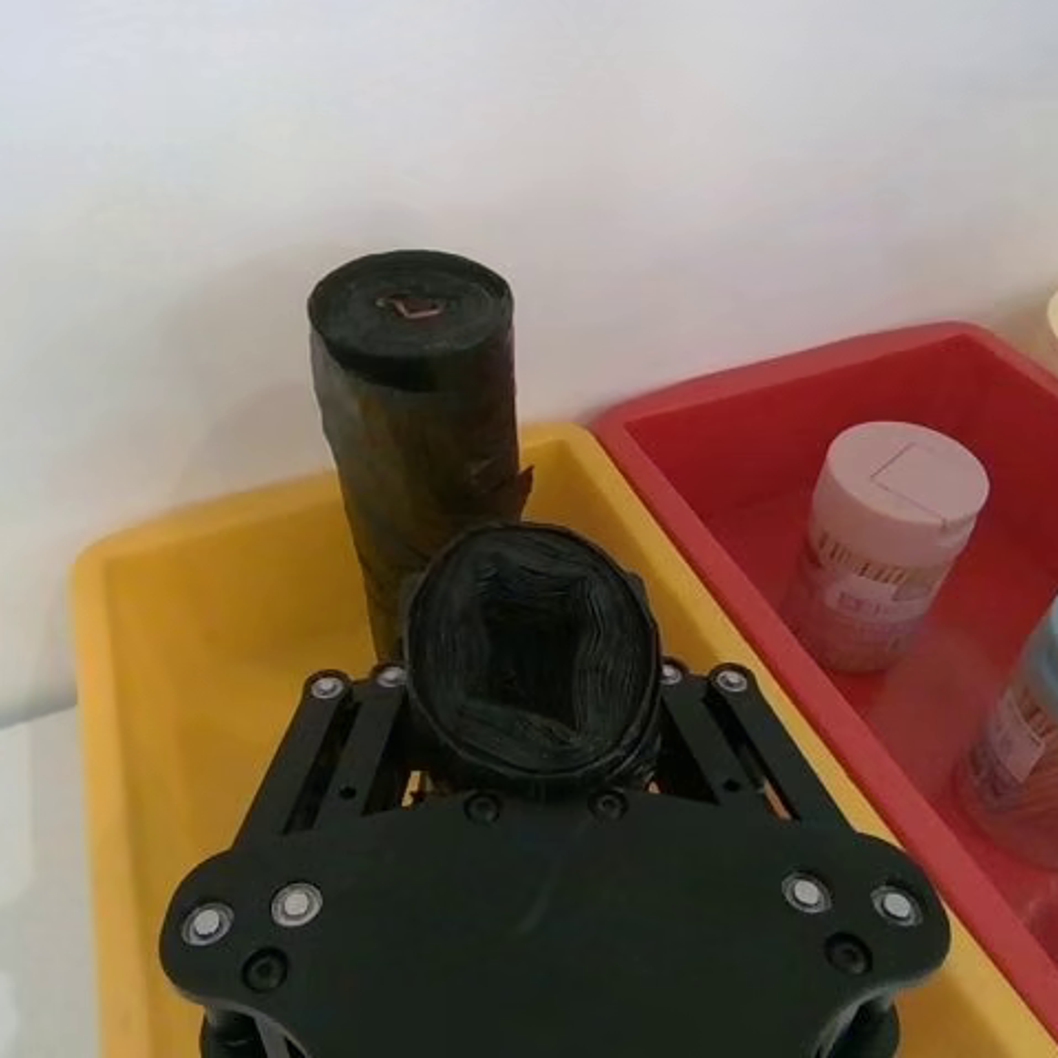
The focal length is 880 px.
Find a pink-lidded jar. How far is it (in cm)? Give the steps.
Position in the image: (900, 493)
Edge pixels: (808, 517), (946, 578)
Size in pixels = √((946 - 808)² + (578 - 517)²) = 151 px
Actual size ≈ 4.8 cm
Depth = focal length × actual size / size in pixels = 880 × 4.8 / 151 = 28.0 cm
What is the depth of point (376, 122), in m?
0.238
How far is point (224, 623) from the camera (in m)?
0.312
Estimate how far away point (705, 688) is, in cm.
14.9
